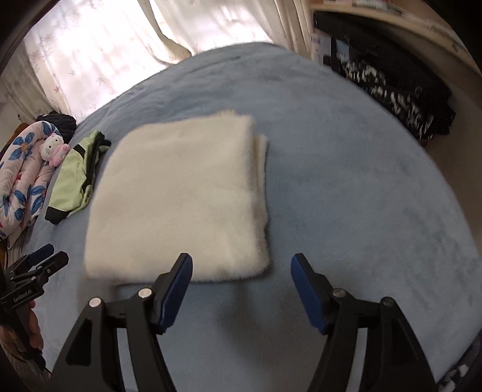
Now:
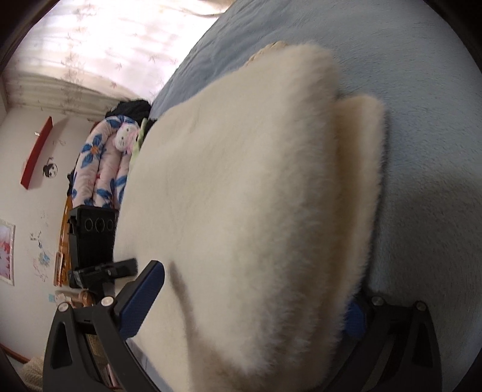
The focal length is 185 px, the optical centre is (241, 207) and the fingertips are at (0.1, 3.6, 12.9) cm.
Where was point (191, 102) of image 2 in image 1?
[173, 126]
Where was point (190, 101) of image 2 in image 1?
[171, 125]
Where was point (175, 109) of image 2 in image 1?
[154, 126]
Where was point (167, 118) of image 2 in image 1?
[149, 130]
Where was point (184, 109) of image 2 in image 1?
[166, 128]
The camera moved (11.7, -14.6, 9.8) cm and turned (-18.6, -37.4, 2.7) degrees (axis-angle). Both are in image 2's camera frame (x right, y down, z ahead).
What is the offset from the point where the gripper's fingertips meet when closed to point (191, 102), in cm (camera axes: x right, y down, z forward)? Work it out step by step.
In image 1: (173, 126)
Lens distortion: significant, but it mostly cancels in the depth
Corrected for the turn = (173, 126) rotated by (18.6, 37.4, -2.7) degrees = (292, 43)
Disparity in x = 292 - 191 = 101 px
Pixels from centre = 292 - 241 = 51 px
Depth = (focal length * move right - pixels from centre * move ahead) / disparity = (185 * 11.7 - 51 * 9.8) / 101 = (2164.5 - 499.8) / 101 = 1664.7 / 101 = 16.5 cm
Right of the camera ~ -5.2 cm
Down from the camera ~ -10.9 cm
From the fingertips = (right, down, depth) - fingertips = (-5.2, -10.9, 16.5) - (0.1, 3.6, 12.9) = (-5.3, -14.5, 3.6) cm
Between the fingers? no
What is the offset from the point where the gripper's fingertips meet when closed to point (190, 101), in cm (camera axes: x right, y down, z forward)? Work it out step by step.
In image 1: (171, 125)
Lens distortion: too large to triangulate
Depth ~ 16.0 cm
Right of the camera ~ -5.2 cm
Down from the camera ~ -10.7 cm
From the fingertips = (right, down, depth) - fingertips = (-5.2, -10.7, 16.0) - (0.1, 3.6, 12.9) = (-5.3, -14.3, 3.1) cm
Between the fingers? no
